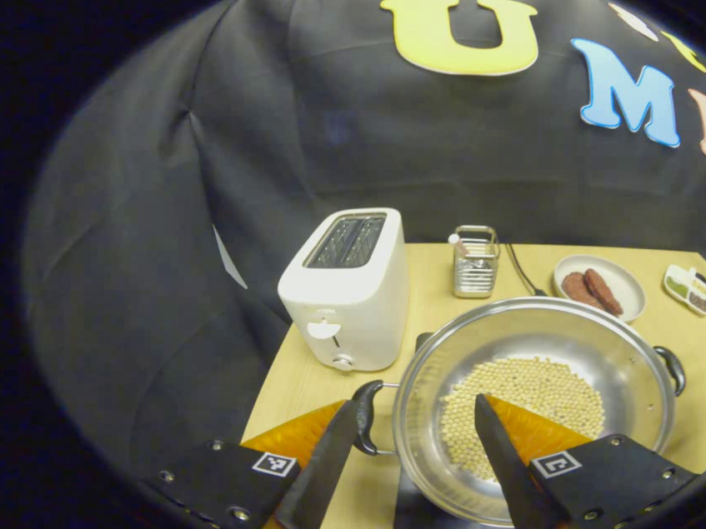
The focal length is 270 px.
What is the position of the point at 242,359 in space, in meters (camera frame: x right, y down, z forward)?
(-0.351, 0.311, 0.712)

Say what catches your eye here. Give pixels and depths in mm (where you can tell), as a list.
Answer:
- small wire holder (476,261)
- white toaster (347,291): 277 mm
- pot (534,396): 204 mm

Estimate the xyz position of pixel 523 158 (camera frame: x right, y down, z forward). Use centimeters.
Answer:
(35.4, -27.4, 45.0)

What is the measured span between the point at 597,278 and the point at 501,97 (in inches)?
18.77

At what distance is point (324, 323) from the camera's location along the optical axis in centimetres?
29.7

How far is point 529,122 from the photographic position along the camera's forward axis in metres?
0.391

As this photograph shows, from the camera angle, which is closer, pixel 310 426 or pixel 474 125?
pixel 310 426

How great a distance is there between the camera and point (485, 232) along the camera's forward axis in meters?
0.466

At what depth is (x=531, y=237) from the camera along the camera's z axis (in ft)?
1.848

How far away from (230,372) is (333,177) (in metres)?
0.662

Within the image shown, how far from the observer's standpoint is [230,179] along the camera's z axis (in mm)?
644

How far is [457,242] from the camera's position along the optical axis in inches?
14.23

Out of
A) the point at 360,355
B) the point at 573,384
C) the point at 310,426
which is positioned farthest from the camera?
the point at 360,355

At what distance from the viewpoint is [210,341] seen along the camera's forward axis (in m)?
0.630

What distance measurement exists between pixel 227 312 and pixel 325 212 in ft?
1.385

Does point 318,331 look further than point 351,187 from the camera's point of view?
No

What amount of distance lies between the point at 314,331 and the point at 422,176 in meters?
0.444

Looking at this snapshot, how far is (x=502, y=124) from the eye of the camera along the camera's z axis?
41.9 centimetres
